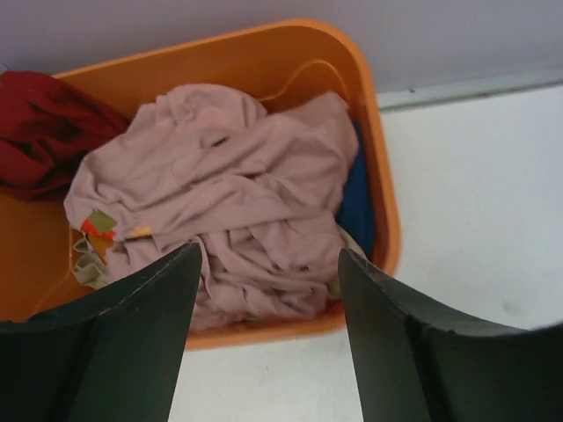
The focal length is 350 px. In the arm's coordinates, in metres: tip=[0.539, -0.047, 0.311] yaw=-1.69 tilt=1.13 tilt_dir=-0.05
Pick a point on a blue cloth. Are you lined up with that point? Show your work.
Blue cloth: at (356, 202)
Where the gripper would land if lowered straight down: (303, 276)
Error right in the image: about 0.047 m
Error up in the image: about 0.064 m
Image right, in the arm's axes = (cos(yaw), sin(yaw)) = (cos(-1.69), sin(-1.69)) = (-0.119, -0.993)
Image up, in the arm's axes = (-sin(yaw), cos(yaw)) = (0.993, -0.119)
Move = error right * image right + error up * image up = 0.047 * (-0.119, -0.993) + 0.064 * (0.993, -0.119) = (0.058, -0.054) m
Target = tip + move = (0.539, -0.047) + (0.058, -0.054) = (0.597, -0.101) m
Distance to move = sqrt(0.058^2 + (-0.054)^2) = 0.079 m
Lined up (within 0.02 m)? 0.079 >= 0.02, so no
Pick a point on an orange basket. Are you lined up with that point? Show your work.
Orange basket: at (383, 212)
Where the gripper would land if lowered straight down: (303, 276)
Error right in the image: about 0.066 m
Error up in the image: about 0.048 m
Image right, in the arm's axes = (cos(yaw), sin(yaw)) = (cos(-1.69), sin(-1.69)) = (-0.119, -0.993)
Image up, in the arm's axes = (-sin(yaw), cos(yaw)) = (0.993, -0.119)
Move = error right * image right + error up * image up = 0.066 * (-0.119, -0.993) + 0.048 * (0.993, -0.119) = (0.040, -0.071) m
Target = tip + move = (0.539, -0.047) + (0.040, -0.071) = (0.579, -0.118) m
Distance to move = sqrt(0.040^2 + (-0.071)^2) = 0.081 m
Lined up (within 0.02 m)? 0.081 >= 0.02, so no
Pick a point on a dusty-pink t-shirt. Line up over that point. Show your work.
Dusty-pink t-shirt: at (238, 185)
Where the gripper would land if lowered straight down: (303, 276)
Error right in the image: about -0.058 m
Error up in the image: about 0.083 m
Image right, in the arm's axes = (cos(yaw), sin(yaw)) = (cos(-1.69), sin(-1.69)) = (-0.119, -0.993)
Image up, in the arm's axes = (-sin(yaw), cos(yaw)) = (0.993, -0.119)
Move = error right * image right + error up * image up = -0.058 * (-0.119, -0.993) + 0.083 * (0.993, -0.119) = (0.089, 0.048) m
Target = tip + move = (0.539, -0.047) + (0.089, 0.048) = (0.628, 0.001) m
Distance to move = sqrt(0.089^2 + 0.048^2) = 0.101 m
Lined up before the move (within 0.02 m)? 0.101 >= 0.02, so no
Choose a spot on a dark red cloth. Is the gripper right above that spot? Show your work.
Dark red cloth: at (35, 132)
Where the gripper would land if lowered straight down: (303, 276)
Error right in the image: about -0.280 m
Error up in the image: about 0.149 m
Image right, in the arm's axes = (cos(yaw), sin(yaw)) = (cos(-1.69), sin(-1.69)) = (-0.119, -0.993)
Image up, in the arm's axes = (-sin(yaw), cos(yaw)) = (0.993, -0.119)
Move = error right * image right + error up * image up = -0.280 * (-0.119, -0.993) + 0.149 * (0.993, -0.119) = (0.181, 0.260) m
Target = tip + move = (0.539, -0.047) + (0.181, 0.260) = (0.720, 0.213) m
Distance to move = sqrt(0.181^2 + 0.260^2) = 0.317 m
Lined up (within 0.02 m)? 0.317 >= 0.02, so no
